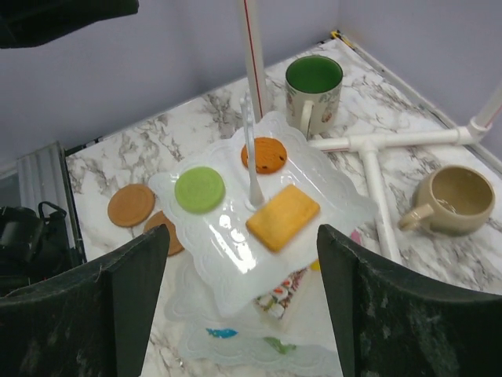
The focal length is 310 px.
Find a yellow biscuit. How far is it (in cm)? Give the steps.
Pixel: (283, 217)
Edges: (260, 239), (306, 195)
Size in pixels = √((306 - 260)² + (239 - 195)²) = 64 px
Physical size ≈ 5.5 cm
Distance from the camera = focal length × physical size / size in pixels = 310 × 5.5 / 64 = 26.6 cm
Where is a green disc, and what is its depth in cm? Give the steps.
Pixel: (199, 189)
Edges: (175, 190), (225, 190)
Size in pixels = 225 - 175 = 50 px
Physical size ≈ 4.5 cm
Distance from the camera = focal length × physical size / size in pixels = 310 × 4.5 / 50 = 27.9 cm
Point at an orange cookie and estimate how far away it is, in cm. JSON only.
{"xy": [263, 155], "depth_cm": 29.0}
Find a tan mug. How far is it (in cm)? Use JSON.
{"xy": [453, 200], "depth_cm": 47.1}
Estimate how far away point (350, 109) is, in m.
0.642
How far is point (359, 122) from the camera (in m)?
0.624
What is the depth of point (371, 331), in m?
0.089
